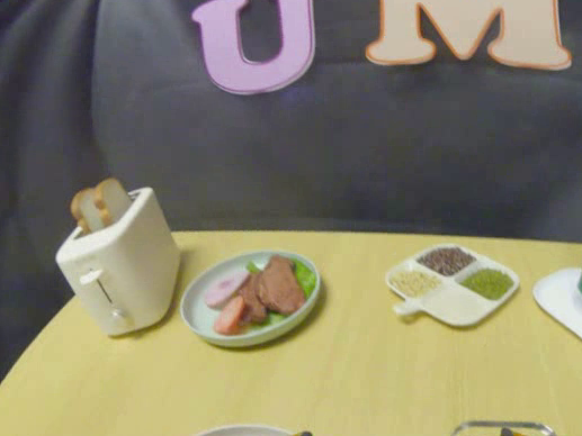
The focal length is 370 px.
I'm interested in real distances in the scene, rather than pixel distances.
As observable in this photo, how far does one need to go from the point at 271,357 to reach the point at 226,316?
90 millimetres

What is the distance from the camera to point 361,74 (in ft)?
1.945

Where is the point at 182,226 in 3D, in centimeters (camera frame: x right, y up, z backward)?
(-28.2, -1.2, -93.5)

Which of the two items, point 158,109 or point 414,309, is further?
point 158,109

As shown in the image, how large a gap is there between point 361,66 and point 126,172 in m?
0.657

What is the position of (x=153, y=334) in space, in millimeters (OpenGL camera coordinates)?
(-217, -180, -505)

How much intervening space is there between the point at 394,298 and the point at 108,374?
434 millimetres

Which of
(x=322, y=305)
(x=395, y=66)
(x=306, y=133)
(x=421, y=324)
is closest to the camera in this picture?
(x=421, y=324)

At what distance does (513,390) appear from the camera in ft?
0.903

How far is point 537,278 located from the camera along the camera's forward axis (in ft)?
1.410

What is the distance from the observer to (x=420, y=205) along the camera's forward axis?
0.667 m

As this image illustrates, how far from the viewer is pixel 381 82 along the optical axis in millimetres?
587

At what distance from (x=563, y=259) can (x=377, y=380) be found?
377mm

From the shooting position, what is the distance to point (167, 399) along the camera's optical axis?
383 millimetres

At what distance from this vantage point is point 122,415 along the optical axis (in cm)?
37.2

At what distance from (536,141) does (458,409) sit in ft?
1.675

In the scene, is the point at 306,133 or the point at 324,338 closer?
the point at 324,338

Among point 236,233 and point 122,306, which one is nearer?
point 122,306

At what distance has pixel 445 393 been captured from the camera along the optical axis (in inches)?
11.79

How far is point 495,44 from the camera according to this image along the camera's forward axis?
471 mm

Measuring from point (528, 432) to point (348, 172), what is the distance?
0.577 metres

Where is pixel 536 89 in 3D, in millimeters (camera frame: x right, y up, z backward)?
(364, 270, -477)

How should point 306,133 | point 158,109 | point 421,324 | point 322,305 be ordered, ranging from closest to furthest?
point 421,324 < point 322,305 < point 306,133 < point 158,109
